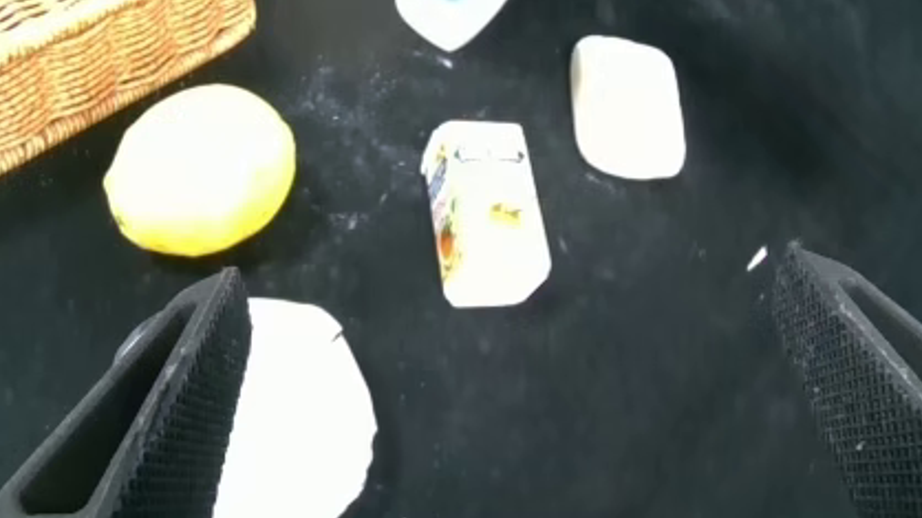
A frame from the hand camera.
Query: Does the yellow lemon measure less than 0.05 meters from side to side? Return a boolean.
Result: false
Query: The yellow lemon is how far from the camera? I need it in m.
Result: roughly 0.280 meters
